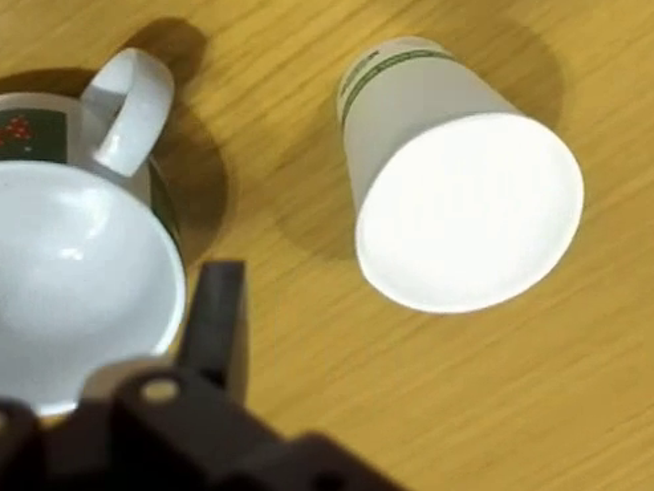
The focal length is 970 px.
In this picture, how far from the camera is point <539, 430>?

61.1 centimeters

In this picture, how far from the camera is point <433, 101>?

36.6 centimeters

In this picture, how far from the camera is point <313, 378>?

55.0 centimeters

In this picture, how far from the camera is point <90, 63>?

42.0 centimeters

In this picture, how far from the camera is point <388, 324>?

53.8 centimeters

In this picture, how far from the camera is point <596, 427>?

61.9 centimeters

